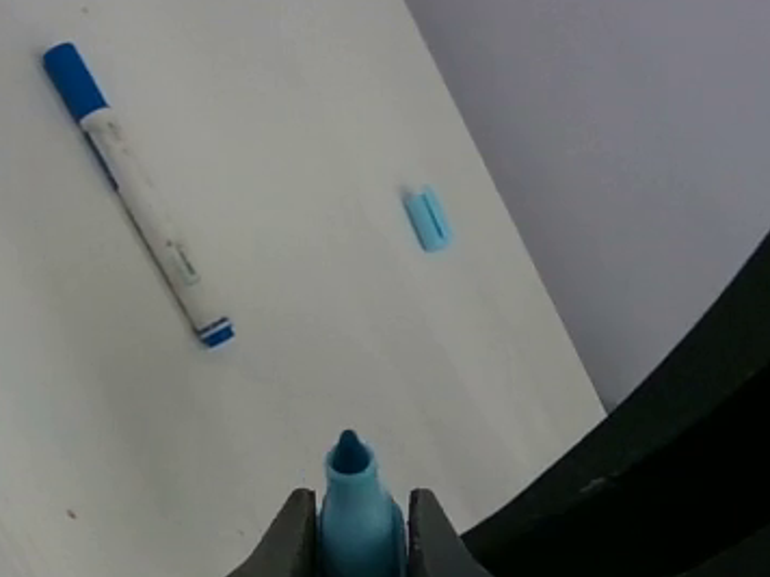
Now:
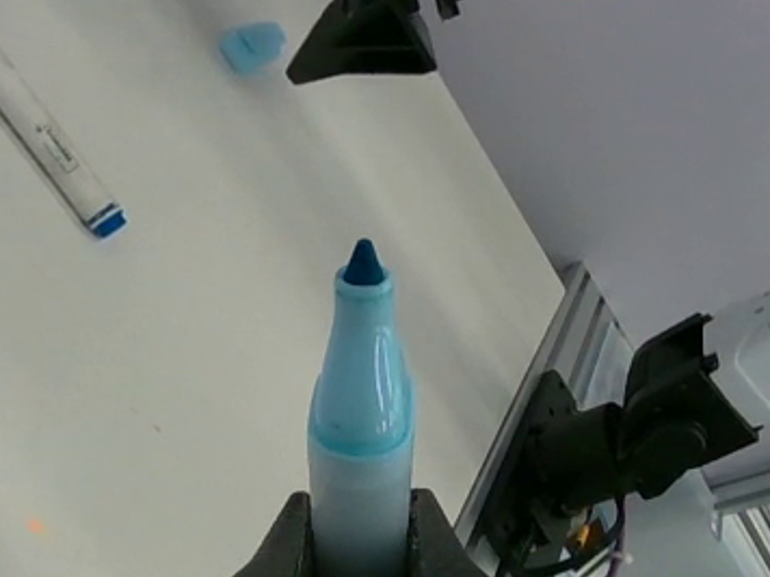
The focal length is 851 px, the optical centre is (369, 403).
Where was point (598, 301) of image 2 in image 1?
hidden
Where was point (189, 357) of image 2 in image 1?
[275, 467]
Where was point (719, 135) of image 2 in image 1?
out of view
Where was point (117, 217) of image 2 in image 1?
[227, 329]
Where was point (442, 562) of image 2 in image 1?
on the gripper
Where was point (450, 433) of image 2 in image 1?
hidden
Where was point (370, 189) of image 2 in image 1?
[447, 323]
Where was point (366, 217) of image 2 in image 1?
[442, 349]
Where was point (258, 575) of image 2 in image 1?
on the gripper
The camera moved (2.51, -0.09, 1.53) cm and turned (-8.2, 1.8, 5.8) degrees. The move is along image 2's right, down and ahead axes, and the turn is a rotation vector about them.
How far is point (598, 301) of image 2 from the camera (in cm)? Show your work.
In image 1: hidden, so can't triangulate
Estimated depth: about 82.7 cm
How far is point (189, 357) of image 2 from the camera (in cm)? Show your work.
In image 1: (275, 467)
Lens distortion: small
Without the rotation = (275, 467) rotated by (8.2, -1.8, -5.8) degrees = (249, 356)
Shift in x = 249 - 189 = 60 px
Pixels from centre = 249 - 369 = -120 px
Depth = (focal length * move right - pixels from centre * move ahead) / shift = (851 * 2.51 - (-120) * 1.53) / 60 = (2136.01 - (-183.6)) / 60 = 2319.61 / 60 = 38.7 cm
